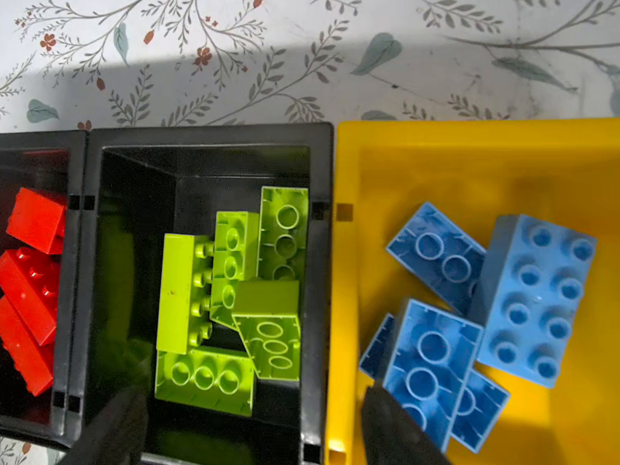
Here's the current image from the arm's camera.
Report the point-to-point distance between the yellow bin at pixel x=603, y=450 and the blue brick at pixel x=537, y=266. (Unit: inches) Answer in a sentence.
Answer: The actual distance between the yellow bin at pixel x=603, y=450 and the blue brick at pixel x=537, y=266 is close to 3 inches.
